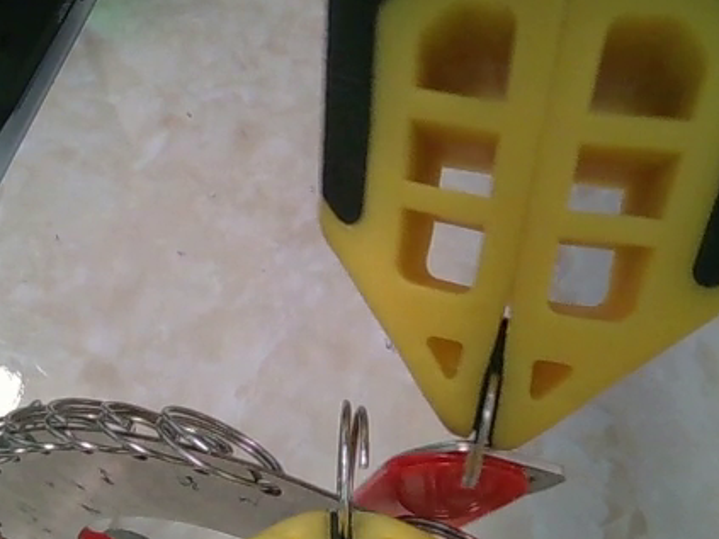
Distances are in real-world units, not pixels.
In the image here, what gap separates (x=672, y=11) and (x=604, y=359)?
1.55 inches

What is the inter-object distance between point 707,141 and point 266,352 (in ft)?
0.700

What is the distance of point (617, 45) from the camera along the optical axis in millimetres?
73

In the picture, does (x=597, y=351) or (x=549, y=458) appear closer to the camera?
(x=597, y=351)

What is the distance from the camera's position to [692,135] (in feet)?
0.231

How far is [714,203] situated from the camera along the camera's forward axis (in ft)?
0.237

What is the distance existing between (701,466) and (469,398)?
0.243 metres

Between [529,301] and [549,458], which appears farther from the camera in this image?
[549,458]

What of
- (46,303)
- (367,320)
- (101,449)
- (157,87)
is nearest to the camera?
(101,449)

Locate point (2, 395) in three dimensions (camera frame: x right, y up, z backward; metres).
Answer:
(-0.126, -0.044, -0.229)

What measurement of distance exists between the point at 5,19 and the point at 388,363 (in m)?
0.255

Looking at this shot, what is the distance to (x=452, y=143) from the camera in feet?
0.268

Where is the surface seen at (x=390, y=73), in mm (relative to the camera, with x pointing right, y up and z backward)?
(3, 22, -76)

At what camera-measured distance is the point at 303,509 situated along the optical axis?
0.107 metres

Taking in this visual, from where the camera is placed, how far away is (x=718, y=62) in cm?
6.8

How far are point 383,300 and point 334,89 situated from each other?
2.7cm

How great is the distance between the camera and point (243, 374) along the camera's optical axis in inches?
10.10

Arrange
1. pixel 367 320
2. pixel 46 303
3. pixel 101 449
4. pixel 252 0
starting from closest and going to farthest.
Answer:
pixel 101 449
pixel 46 303
pixel 367 320
pixel 252 0

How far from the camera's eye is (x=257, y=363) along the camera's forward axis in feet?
0.856

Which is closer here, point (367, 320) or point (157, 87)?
point (367, 320)

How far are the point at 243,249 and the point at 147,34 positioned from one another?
0.153 m

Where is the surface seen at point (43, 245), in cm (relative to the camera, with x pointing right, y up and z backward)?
(-12.9, 1.0, -26.9)

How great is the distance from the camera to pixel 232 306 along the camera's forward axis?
0.274 metres
